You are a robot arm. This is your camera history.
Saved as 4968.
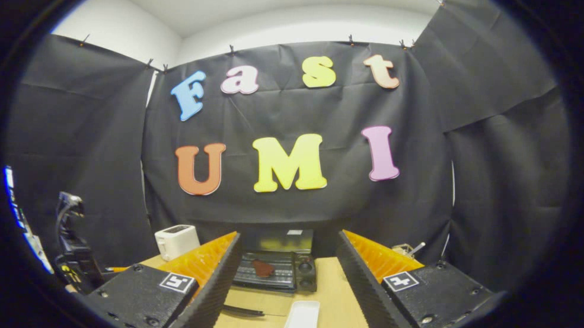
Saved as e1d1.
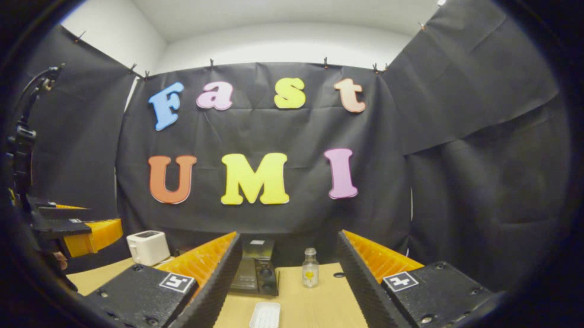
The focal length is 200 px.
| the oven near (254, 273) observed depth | 19.9 in |
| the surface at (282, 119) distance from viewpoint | 42.1 in |
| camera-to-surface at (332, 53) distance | 62.0 in |
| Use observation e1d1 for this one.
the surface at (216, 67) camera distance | 44.0 in |
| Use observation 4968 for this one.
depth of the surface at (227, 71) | 40.8 in |
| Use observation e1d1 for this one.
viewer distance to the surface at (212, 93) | 41.8 in |
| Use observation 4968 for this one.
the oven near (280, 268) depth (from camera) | 23.7 in |
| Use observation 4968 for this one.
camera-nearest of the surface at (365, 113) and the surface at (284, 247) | The surface at (284, 247) |
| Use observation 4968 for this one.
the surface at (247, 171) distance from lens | 36.7 in |
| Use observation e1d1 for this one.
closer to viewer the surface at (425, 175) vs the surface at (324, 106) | The surface at (425, 175) |
